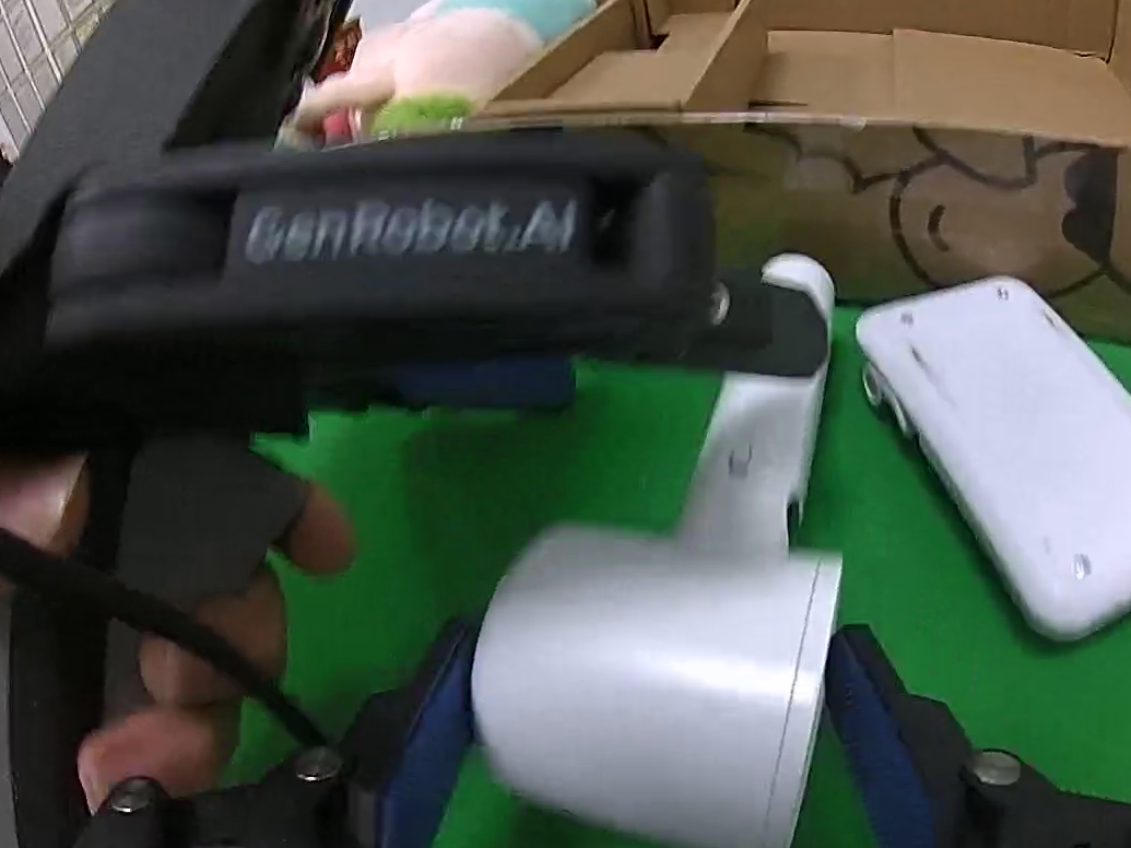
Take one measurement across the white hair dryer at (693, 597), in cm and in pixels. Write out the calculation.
Real size ~ 5.4 cm
Opposite edges: (516, 562), (833, 626)
Size in the image = sqrt((833 - 516)**2 + (626 - 562)**2) = 323 px
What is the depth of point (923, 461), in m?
0.178
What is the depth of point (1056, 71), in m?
0.344
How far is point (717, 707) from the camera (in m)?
0.095
